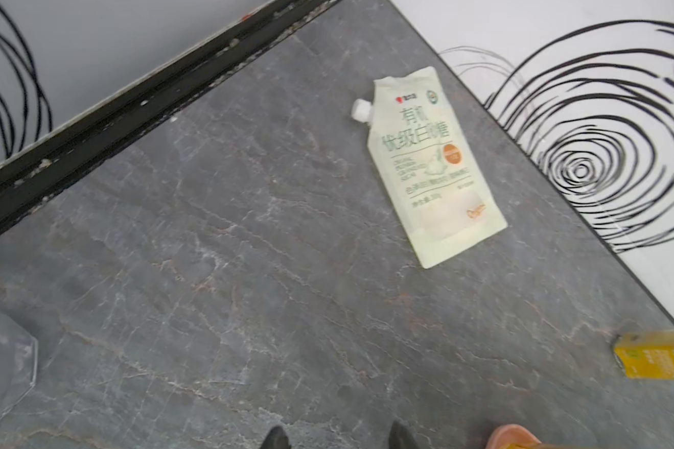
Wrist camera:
Judging from the image, the pale pouch seen at [430, 172] is about 20 centimetres long.
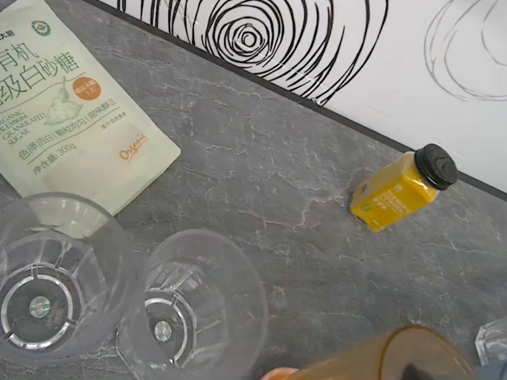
Judging from the image, the yellow bottle seen at [398, 191] is about 11 centimetres long.
